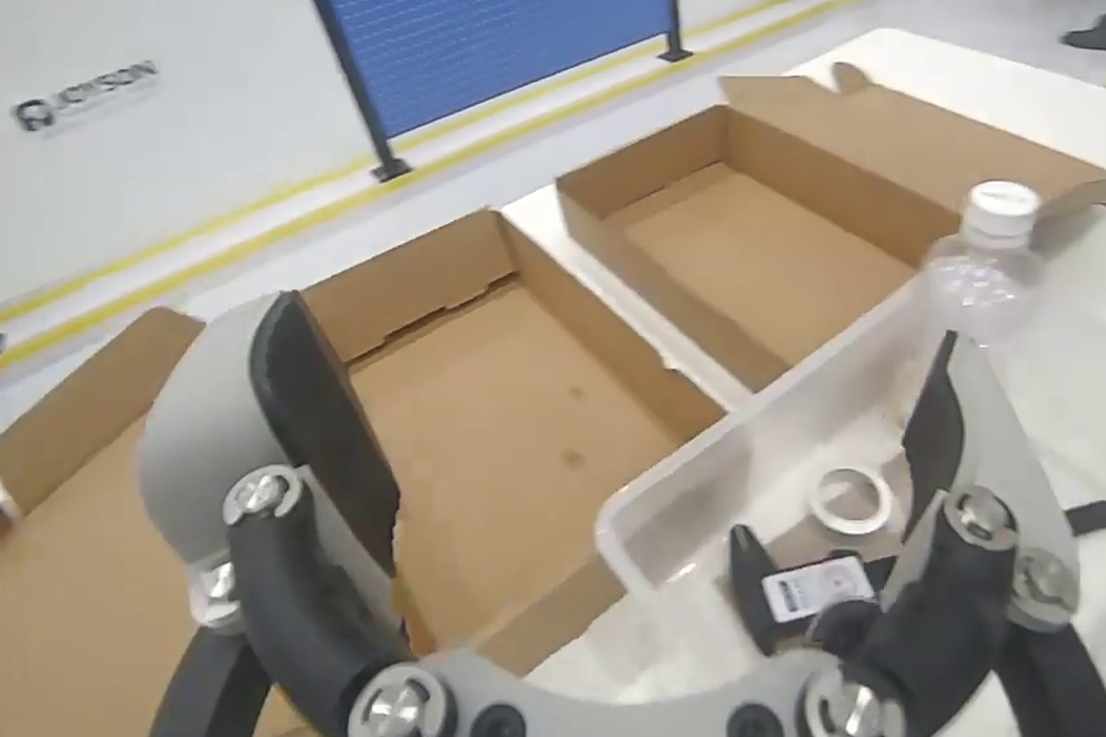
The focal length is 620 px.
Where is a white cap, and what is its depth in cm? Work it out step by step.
Pixel: (1000, 215)
Edges: (967, 206), (1034, 223)
Span in pixels = √((1034 - 967)² + (223 - 206)²) = 69 px
Real span ≈ 3.1 cm
Depth = focal length · real span / span in pixels = 620 · 3.1 / 69 = 27.9 cm
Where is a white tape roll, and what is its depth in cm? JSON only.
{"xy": [851, 487], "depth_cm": 38.4}
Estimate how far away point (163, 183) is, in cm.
203.7
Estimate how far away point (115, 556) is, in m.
0.366
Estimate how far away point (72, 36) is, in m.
1.693
